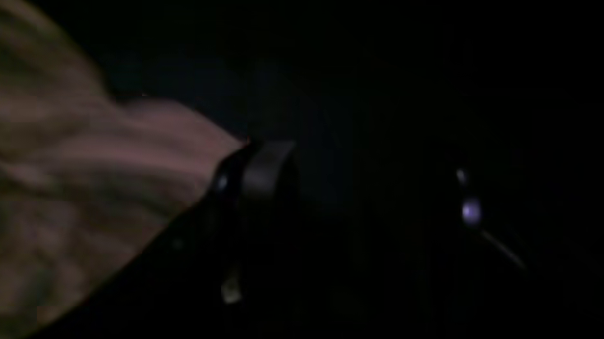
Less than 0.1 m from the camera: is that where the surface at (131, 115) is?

No

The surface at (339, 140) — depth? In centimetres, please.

Roughly 31.3 cm.

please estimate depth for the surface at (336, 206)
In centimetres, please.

Around 29.4 cm.

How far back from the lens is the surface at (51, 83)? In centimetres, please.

Depth: 29.3 cm.

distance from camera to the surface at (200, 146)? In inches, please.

Estimated at 11.5 in.

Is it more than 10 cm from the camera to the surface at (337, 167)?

Yes

